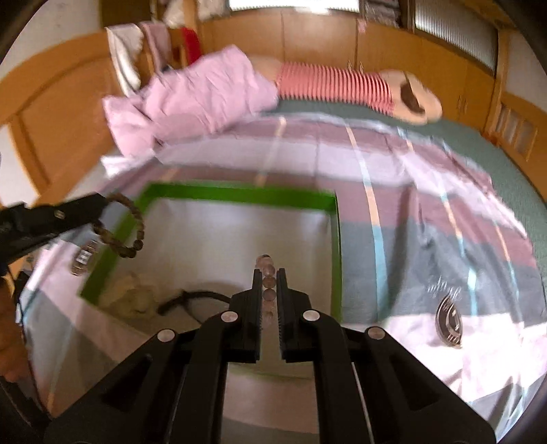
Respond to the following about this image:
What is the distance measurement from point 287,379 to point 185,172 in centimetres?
43.1

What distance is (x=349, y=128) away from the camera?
0.574 meters

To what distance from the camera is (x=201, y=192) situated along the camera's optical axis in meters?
0.288

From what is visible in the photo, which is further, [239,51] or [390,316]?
[239,51]

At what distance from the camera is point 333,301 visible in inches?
7.13

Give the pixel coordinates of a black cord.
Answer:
[191, 297]

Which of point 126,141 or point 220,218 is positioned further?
point 126,141

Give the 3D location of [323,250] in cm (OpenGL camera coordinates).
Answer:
(7.3, -3.8, -27.9)

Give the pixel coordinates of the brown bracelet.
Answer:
(134, 232)

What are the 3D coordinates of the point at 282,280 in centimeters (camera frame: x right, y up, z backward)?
(0.6, -3.0, -10.5)

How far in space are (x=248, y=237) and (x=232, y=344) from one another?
238mm

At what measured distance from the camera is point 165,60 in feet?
2.011

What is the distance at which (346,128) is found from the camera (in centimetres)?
57.2

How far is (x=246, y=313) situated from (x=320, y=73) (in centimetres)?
98.5

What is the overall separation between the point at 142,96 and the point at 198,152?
14.03 inches

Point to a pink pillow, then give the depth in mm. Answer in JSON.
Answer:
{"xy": [198, 92], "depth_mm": 510}

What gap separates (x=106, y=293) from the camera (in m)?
0.178

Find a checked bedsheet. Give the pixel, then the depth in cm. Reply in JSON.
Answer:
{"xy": [427, 222], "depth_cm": 28.9}

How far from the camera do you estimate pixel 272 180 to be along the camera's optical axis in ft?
1.306

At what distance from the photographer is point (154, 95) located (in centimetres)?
48.6

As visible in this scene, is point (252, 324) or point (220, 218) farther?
point (220, 218)
